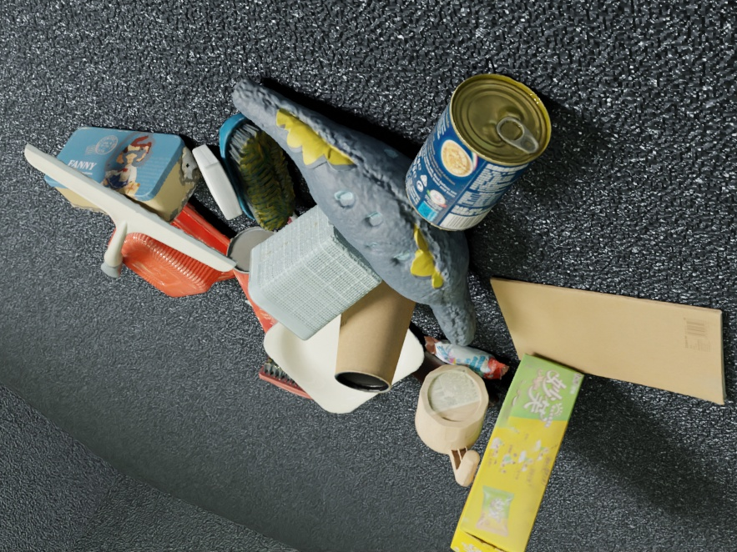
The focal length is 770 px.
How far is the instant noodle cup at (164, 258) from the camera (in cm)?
98.9
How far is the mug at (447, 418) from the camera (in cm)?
91.7
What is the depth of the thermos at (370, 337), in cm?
82.8
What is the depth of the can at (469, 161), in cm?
58.4
